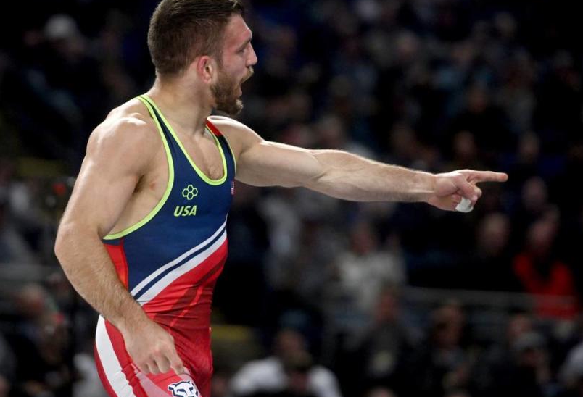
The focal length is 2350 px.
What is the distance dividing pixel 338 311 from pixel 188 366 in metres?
13.5

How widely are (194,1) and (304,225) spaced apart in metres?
14.0

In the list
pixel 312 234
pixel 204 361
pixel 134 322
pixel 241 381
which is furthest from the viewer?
pixel 312 234

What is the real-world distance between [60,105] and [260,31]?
4.24m

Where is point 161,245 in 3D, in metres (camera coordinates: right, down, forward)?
(-0.55, 0.20, 9.87)

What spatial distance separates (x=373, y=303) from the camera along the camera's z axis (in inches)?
917

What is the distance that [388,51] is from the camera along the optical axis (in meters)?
30.7

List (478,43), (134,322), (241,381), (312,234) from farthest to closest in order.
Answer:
(478,43)
(312,234)
(241,381)
(134,322)

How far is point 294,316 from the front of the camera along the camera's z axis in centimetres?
2196

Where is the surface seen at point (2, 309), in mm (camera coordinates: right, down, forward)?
(-2790, 1075, 22746)

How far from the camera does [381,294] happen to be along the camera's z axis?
21.9m

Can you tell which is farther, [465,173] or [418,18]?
[418,18]

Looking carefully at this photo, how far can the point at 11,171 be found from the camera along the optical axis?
78.0 ft

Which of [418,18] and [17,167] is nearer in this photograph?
[17,167]

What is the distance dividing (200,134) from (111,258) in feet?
3.33

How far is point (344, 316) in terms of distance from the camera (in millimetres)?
23374

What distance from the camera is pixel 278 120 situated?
26453 mm

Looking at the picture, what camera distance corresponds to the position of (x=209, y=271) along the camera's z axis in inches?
406

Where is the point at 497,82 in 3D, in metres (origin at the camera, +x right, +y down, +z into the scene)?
(2.72, -1.54, 31.04)

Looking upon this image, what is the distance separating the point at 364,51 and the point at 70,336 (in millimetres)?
17253

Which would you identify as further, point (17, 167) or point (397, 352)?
point (17, 167)

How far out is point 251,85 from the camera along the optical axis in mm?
27830

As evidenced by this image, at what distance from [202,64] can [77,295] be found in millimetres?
4340
